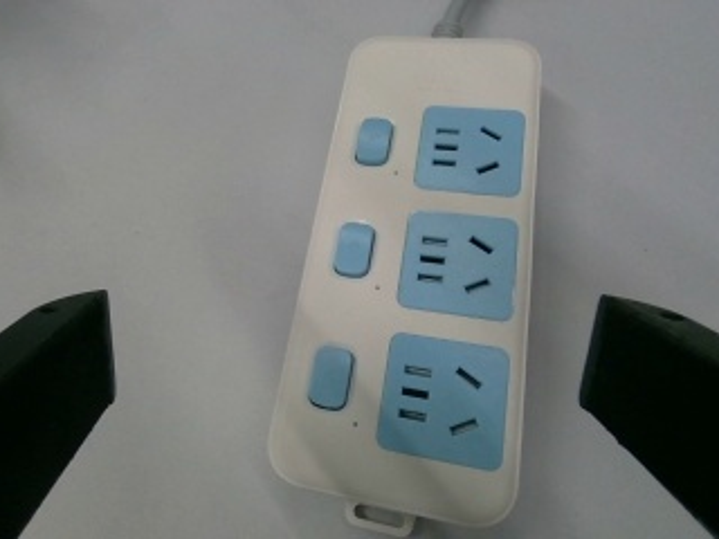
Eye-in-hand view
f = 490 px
| required jaw opening for the small blue switch (cm) | 1.2 |
| the small blue switch tip-to-tip length (cm) | 1.8 |
| the small blue switch depth (from camera) (cm) | 16.0 |
